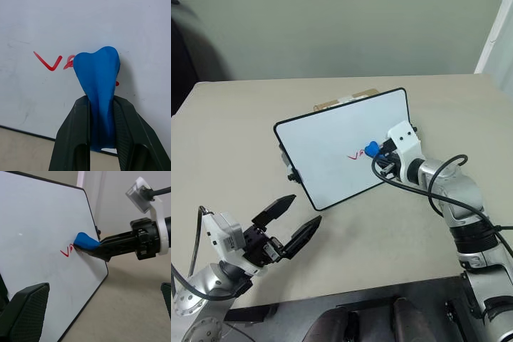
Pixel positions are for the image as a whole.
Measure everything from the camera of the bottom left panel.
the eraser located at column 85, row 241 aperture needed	2.2cm.
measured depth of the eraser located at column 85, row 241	27.6cm.
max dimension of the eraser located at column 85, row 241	3.9cm.
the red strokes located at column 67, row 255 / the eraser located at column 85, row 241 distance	4.0cm.
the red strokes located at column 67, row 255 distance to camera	26.0cm.
